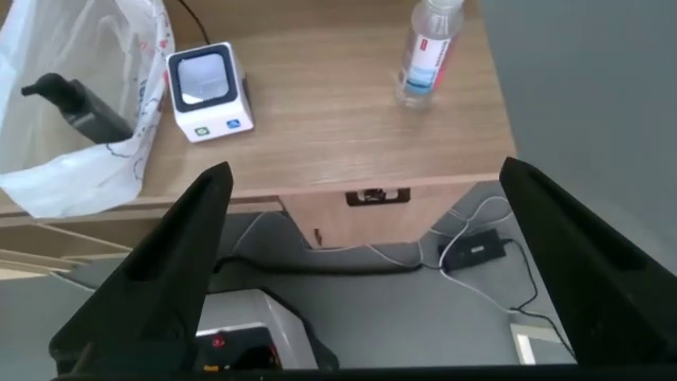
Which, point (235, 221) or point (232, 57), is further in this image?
point (235, 221)

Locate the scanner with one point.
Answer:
(209, 91)

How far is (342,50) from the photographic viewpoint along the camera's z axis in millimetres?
566

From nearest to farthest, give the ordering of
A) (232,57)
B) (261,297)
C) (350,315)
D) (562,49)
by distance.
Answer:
(232,57) → (261,297) → (350,315) → (562,49)

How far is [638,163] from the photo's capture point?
1.286m

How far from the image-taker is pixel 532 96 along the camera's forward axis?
138.9 cm

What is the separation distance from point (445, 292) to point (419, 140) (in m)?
0.782

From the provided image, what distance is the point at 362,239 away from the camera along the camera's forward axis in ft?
3.146

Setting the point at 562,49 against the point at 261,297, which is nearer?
the point at 261,297

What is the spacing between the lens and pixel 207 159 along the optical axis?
50.4cm

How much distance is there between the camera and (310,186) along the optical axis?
0.488 meters

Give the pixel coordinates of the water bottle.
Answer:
(427, 53)

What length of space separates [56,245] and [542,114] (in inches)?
68.56

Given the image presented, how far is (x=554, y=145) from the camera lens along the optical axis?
1.315 metres

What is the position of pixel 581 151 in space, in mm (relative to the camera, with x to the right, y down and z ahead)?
(919, -136, 1305)

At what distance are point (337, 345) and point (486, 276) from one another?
53.2cm

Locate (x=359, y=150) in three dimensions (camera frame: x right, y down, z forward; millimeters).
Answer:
(31, -54, 504)

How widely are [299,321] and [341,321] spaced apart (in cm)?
18.8

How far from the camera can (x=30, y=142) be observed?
16.54 inches
